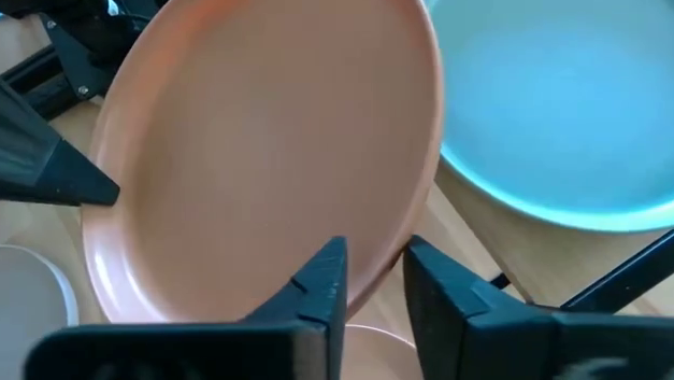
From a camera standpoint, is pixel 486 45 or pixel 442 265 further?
pixel 486 45

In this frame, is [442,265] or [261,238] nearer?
[442,265]

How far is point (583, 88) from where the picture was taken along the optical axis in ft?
0.588

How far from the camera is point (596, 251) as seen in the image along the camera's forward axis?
160mm

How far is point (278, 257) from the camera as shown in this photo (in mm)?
144

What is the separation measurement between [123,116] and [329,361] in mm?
191

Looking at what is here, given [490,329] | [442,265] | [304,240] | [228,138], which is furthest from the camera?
[228,138]

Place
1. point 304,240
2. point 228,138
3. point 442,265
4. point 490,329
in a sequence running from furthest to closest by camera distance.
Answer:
point 228,138
point 304,240
point 442,265
point 490,329

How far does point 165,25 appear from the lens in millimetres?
192

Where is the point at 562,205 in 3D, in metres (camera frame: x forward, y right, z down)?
(0.167, 0.110, 0.007)

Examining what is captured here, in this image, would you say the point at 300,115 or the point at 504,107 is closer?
the point at 300,115

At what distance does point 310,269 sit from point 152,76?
0.176 metres

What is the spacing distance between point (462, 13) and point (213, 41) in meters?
0.142

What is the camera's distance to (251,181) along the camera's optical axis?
6.37 inches

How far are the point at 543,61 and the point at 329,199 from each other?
144mm

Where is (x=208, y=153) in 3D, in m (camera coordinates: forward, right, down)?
(0.179, -0.066, -0.019)

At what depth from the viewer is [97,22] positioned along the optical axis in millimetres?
350

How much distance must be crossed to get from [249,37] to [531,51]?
0.152 metres

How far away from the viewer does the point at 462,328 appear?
2.53 inches

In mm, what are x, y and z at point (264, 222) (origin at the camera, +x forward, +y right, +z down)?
(152, -31, 14)

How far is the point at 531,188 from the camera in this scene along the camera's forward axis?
0.563 ft

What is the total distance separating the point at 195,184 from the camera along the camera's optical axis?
0.177 metres

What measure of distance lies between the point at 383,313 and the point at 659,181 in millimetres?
215
